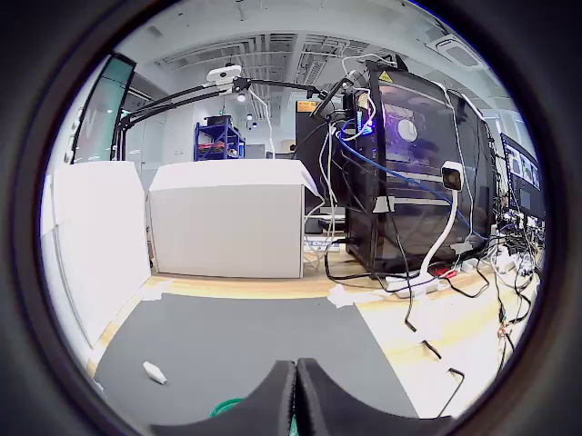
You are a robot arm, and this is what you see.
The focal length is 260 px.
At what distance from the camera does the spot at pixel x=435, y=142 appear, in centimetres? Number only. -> 43.7
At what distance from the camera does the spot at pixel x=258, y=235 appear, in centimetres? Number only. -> 50.7
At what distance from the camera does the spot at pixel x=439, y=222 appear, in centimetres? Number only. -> 48.6
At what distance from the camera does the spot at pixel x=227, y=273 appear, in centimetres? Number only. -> 52.6
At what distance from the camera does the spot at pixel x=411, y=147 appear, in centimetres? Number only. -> 43.5
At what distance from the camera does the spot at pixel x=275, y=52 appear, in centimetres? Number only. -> 296.4
